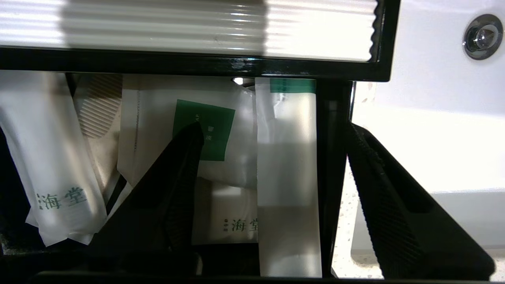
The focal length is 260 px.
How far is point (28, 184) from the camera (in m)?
0.129
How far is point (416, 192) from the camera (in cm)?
8.1
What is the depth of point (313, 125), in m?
0.117
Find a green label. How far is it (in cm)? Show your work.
Location: (281, 85)
Edges: (270, 85), (315, 85)
Apparent size = 315 - 270 = 45 px
True size ≈ 2.0 cm
Depth = focal length · true size / apparent size = 260 · 2.0 / 45 = 11.6 cm
